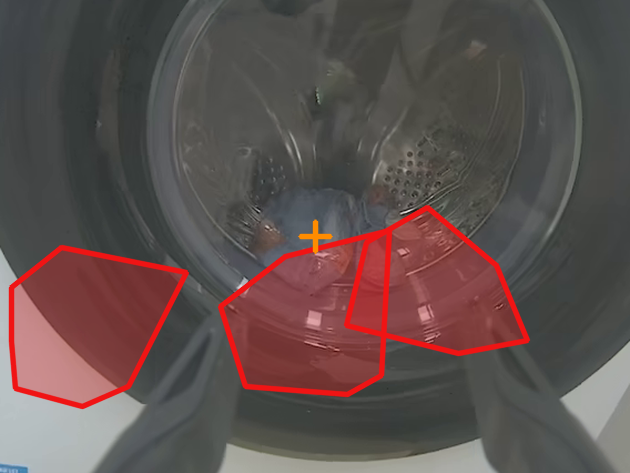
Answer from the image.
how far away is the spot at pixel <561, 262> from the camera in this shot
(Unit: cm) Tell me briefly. 38.7 centimetres from the camera.
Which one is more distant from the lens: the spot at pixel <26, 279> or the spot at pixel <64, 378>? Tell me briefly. The spot at pixel <64, 378> is the more distant one.
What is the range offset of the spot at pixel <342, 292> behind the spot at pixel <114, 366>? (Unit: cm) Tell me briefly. Roughly 9.6 centimetres.
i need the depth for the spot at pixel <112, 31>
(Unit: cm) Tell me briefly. About 32.5 centimetres from the camera.
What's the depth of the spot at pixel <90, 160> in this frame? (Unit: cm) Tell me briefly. Its depth is about 35.4 centimetres.
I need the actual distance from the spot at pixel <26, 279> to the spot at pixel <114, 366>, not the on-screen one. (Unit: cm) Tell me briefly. approx 8.5 centimetres
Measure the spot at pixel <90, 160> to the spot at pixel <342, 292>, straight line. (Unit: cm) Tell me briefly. Looks like 23.9 centimetres.
